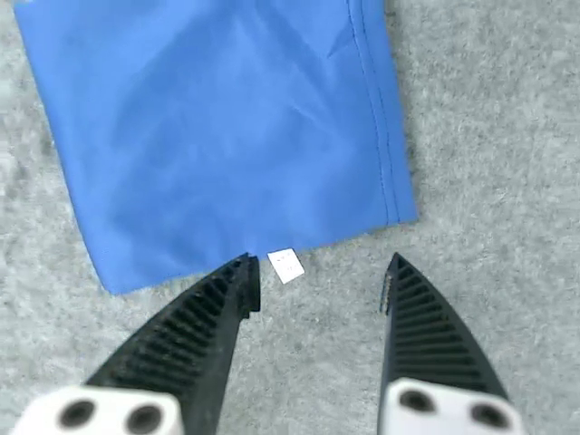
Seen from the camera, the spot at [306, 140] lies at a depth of 216 mm.
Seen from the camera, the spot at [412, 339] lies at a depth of 98 mm.
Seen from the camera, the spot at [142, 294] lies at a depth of 251 mm.
